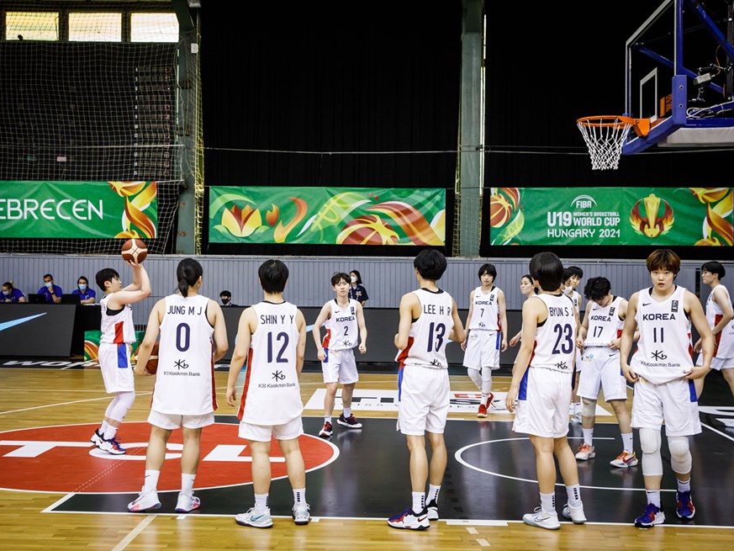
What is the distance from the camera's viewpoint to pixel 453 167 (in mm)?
19008

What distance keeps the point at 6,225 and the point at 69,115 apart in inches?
129

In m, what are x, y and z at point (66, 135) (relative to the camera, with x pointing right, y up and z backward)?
(-7.94, 3.68, -18.94)

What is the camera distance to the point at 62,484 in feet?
20.8

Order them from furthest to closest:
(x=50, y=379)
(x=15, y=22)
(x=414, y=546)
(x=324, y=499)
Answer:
(x=15, y=22)
(x=50, y=379)
(x=324, y=499)
(x=414, y=546)

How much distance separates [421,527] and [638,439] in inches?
168

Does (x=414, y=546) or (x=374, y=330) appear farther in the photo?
(x=374, y=330)

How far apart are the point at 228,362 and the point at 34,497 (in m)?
10.1

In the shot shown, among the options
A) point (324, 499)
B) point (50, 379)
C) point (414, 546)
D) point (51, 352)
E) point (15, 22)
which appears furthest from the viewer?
point (15, 22)

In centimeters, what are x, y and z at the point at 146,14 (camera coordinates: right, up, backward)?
(-594, 703, -1938)

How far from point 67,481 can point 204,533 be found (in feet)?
6.64

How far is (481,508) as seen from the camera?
5.84m

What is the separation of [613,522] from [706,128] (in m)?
5.47

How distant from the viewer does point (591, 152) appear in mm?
11795

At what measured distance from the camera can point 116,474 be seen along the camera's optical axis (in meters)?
6.67

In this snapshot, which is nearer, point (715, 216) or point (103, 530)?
point (103, 530)

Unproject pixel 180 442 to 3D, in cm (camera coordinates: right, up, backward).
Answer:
(-206, -185, -795)

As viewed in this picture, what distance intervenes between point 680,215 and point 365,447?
13.0 meters

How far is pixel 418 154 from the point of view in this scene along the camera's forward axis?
19.0 meters

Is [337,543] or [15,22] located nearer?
[337,543]

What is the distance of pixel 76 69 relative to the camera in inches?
749

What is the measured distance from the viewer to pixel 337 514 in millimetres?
5643

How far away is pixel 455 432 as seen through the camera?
28.8ft
